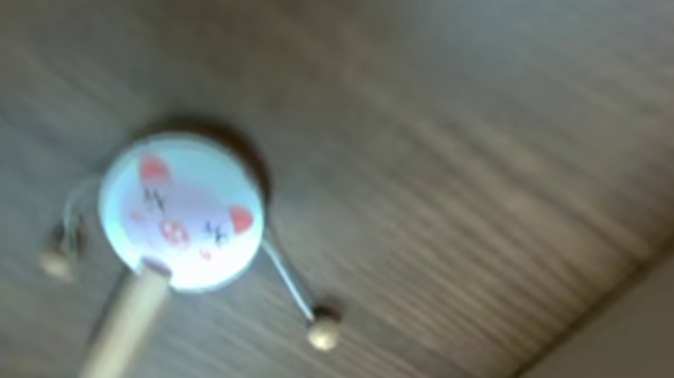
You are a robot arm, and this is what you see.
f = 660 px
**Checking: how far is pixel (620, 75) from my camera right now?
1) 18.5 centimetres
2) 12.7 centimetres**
1)

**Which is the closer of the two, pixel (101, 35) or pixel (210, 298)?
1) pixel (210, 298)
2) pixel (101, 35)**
2)

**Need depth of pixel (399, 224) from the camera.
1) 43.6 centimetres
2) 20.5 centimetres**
2)

